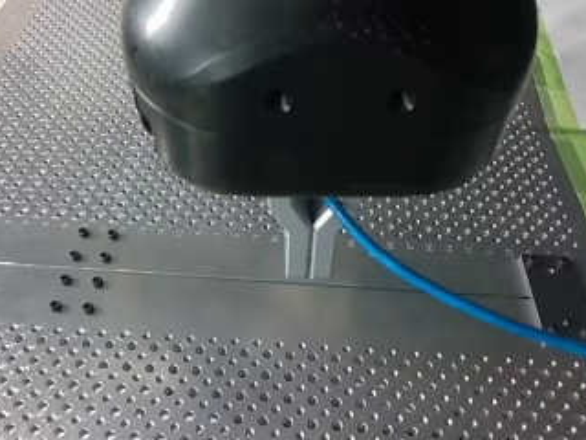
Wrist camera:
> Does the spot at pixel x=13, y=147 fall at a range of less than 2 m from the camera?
yes
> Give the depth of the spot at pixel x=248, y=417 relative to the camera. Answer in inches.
about 17.6 in
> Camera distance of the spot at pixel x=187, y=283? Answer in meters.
about 0.532 m
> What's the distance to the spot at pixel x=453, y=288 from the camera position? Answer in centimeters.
about 54.6 cm
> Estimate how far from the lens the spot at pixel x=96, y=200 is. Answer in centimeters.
about 59.9 cm
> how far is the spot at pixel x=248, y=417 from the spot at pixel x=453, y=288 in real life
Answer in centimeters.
about 23.5 cm
